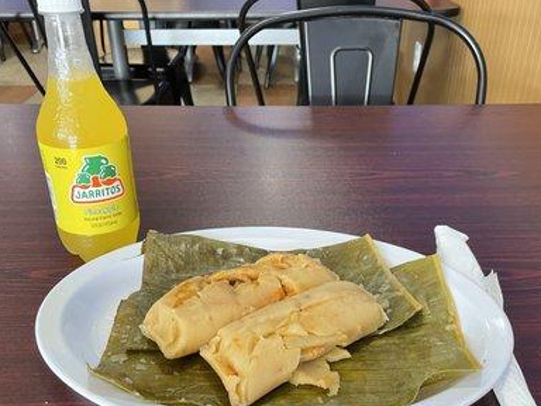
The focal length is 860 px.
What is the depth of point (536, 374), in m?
0.57
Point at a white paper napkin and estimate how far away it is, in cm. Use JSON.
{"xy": [512, 378], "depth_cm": 55.5}
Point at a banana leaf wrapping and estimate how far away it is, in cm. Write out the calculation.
Pixel: (359, 374)
Opposite edges: (112, 334), (461, 337)
Apparent size = sqrt((461 - 112)^2 + (337 - 334)^2) = 349 px
Real size: about 22.9 cm
Distance from the camera = focal length * real size / apparent size = 860 * 22.9 / 349 = 56.4 cm
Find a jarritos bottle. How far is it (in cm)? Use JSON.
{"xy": [82, 137], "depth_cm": 63.8}
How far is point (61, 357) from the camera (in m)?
0.54
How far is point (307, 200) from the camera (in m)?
0.81
